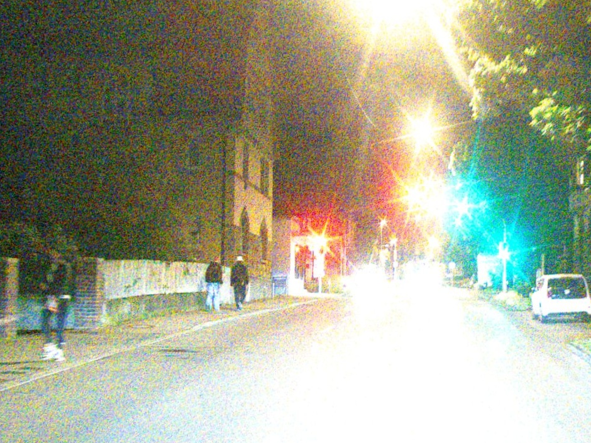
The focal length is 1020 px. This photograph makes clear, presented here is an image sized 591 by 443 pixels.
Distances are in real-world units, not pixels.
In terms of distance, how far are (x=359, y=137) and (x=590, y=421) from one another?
200 ft

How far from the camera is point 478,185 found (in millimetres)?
47528

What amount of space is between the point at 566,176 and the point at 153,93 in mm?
24285

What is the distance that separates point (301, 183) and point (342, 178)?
9.99 feet

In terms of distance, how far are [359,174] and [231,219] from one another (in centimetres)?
2671

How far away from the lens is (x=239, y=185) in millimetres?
42147

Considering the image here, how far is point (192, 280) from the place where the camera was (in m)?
34.2

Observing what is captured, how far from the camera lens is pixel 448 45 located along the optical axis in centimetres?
1814

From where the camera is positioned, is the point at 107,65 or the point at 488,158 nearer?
the point at 107,65

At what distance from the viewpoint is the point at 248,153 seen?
147 ft

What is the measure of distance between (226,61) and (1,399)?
3146 cm

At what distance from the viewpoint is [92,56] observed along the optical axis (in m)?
42.7

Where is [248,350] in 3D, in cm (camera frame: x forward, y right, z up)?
(1990, -90, -239)

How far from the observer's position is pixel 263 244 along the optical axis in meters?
49.1

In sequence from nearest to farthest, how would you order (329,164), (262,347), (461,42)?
(461,42), (262,347), (329,164)

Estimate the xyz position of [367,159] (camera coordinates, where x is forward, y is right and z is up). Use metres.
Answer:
(71.33, 5.05, 4.14)

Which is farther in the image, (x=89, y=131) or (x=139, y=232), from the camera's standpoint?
(x=89, y=131)

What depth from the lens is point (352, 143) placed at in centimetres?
6991

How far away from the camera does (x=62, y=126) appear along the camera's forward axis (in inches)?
1692

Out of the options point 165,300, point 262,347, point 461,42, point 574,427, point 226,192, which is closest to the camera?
point 574,427

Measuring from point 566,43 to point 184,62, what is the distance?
27.8 m

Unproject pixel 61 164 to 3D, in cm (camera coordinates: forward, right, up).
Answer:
(4284, -938, 214)
